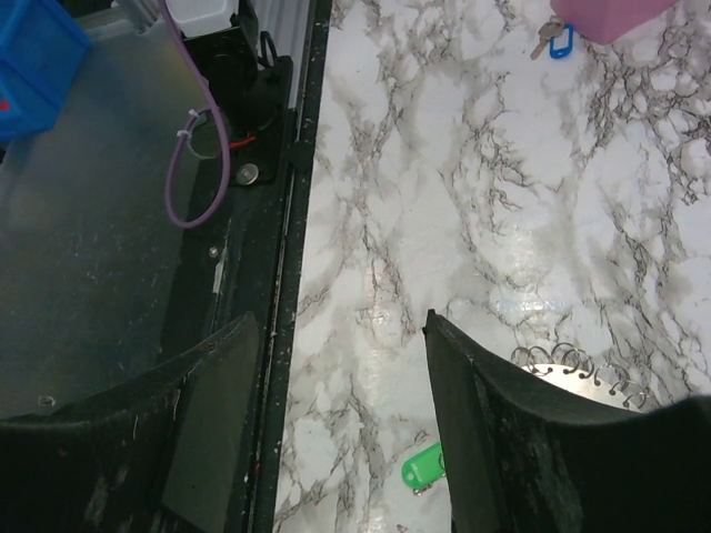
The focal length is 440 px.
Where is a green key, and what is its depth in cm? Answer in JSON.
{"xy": [423, 469], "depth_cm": 33.9}
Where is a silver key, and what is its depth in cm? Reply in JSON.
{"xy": [553, 28], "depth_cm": 47.6}
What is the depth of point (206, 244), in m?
0.495
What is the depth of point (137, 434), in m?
0.068
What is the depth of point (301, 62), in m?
0.579
